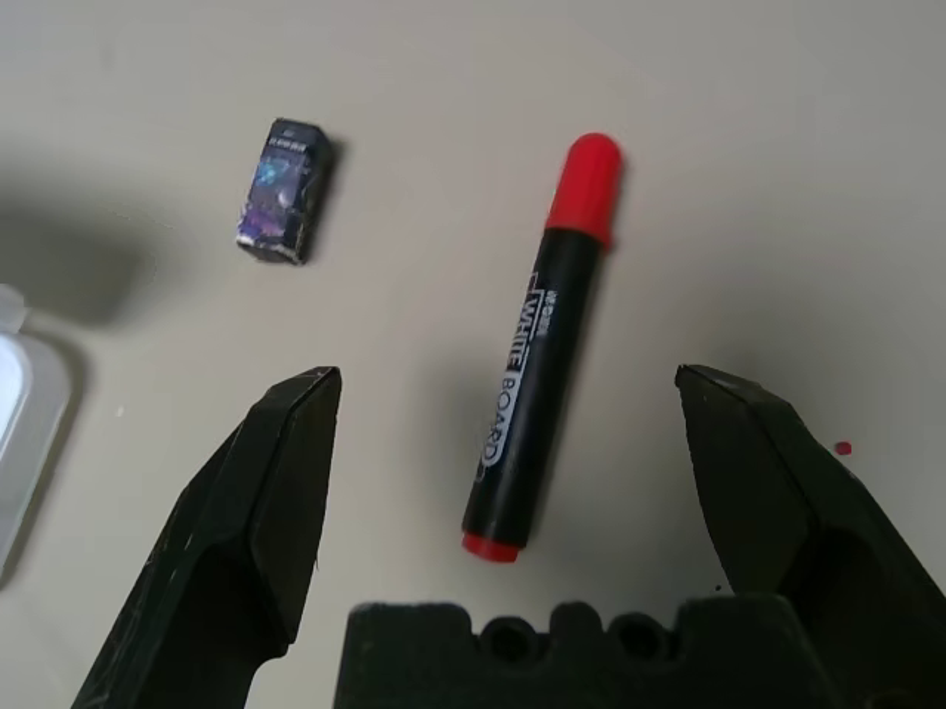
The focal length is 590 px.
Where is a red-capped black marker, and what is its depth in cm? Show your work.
Position in the image: (577, 240)
Edge pixels: (486, 559), (604, 137)
Span in the image = sqrt((604 - 486)**2 + (559 - 137)**2) = 438 px
Real span ~ 12.2 cm
Distance from the camera = focal length * real span / span in the image = 590 * 12.2 / 438 = 16.4 cm
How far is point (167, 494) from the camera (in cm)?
17.4
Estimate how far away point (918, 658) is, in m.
0.064
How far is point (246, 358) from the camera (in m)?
0.178
